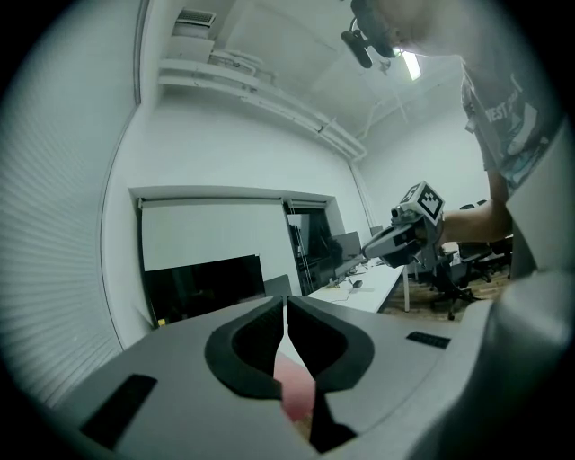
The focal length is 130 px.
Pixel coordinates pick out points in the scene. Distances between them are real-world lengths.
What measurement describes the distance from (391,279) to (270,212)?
1.250 metres

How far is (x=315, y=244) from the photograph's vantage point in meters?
1.739

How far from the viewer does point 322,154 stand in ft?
6.773

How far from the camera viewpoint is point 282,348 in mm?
513

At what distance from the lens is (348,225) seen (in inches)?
74.16

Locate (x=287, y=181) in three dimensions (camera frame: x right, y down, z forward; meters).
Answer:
(0.025, -0.509, 1.398)

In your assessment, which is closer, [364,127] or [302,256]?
[302,256]

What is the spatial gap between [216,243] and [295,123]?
7.225ft

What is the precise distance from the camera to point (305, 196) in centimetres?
160.6

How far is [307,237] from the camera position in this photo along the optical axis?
168.1cm

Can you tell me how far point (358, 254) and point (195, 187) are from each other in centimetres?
170.0

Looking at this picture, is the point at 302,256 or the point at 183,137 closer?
the point at 183,137

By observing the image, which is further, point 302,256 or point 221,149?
point 302,256

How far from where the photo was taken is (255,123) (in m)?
1.387

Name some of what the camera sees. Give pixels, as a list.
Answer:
- mat (296, 387)

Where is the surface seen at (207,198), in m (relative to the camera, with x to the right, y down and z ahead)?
(-0.653, -0.264, 1.033)

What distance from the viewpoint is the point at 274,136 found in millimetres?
1504

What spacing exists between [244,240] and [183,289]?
635 mm
